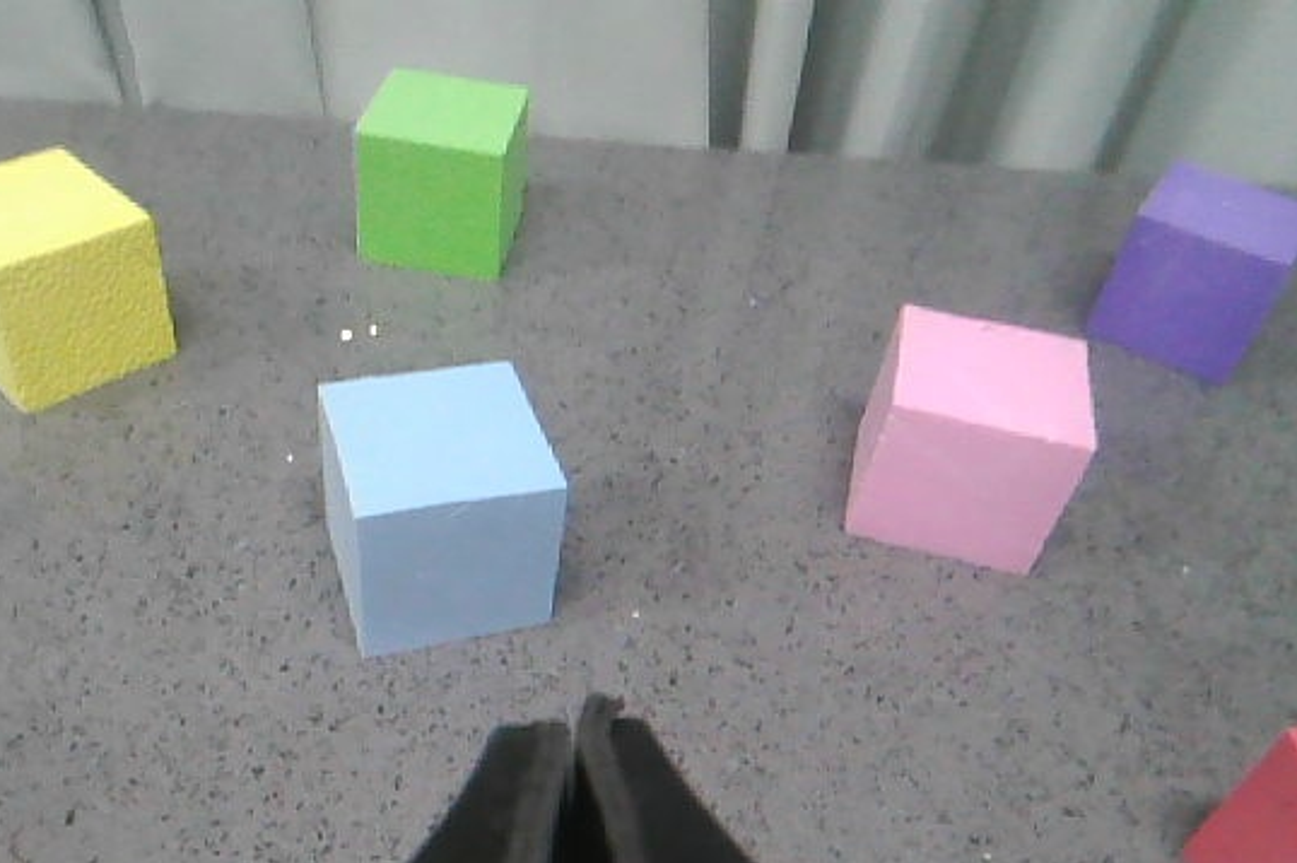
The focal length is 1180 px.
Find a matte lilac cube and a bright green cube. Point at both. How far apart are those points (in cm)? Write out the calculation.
Matte lilac cube: pixel (1211, 247), depth ≈ 46.4 cm
Bright green cube: pixel (439, 138), depth ≈ 46.4 cm
Gap in the image plane ≈ 30.4 cm
Depth gap = 46.4 − 46.4 = 0.0 cm
Distance = √(gap in the image plane² + depth gap²) = √(30.4² + 0.0²) = 30.4 cm
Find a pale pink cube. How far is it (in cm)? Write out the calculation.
Location: (977, 444)
Edge pixels: (950, 555), (1004, 323)
Size in pixels = √((1004 − 950)² + (555 − 323)²) = 238 px
Physical size ≈ 8.1 cm
Depth = focal length × physical size ÷ size in pixels = 1180 × 8.1 ÷ 238 = 40.2 cm
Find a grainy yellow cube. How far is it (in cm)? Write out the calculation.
Location: (39, 259)
Edge pixels: (7, 162), (88, 390)
Size in pixels = √((88 − 7)² + (390 − 162)²) = 242 px
Physical size ≈ 8.3 cm
Depth = focal length × physical size ÷ size in pixels = 1180 × 8.3 ÷ 242 = 40.5 cm
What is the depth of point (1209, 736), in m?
0.362
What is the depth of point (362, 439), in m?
0.334
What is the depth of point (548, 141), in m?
0.599
